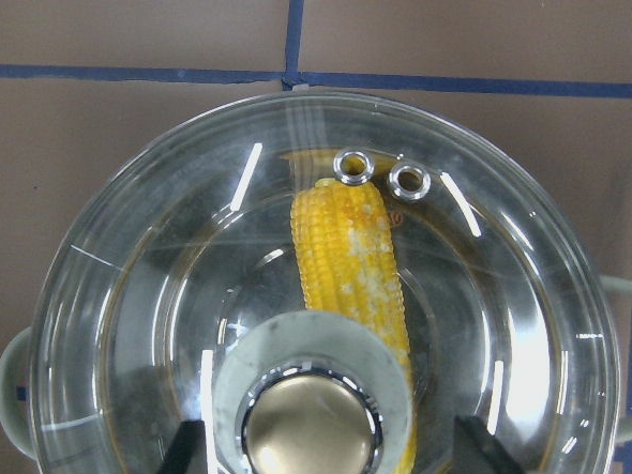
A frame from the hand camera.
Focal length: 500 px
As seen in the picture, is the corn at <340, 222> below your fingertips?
no

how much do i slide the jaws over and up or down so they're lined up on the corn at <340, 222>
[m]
right by 0.012, then up by 0.068

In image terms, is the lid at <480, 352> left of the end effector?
no

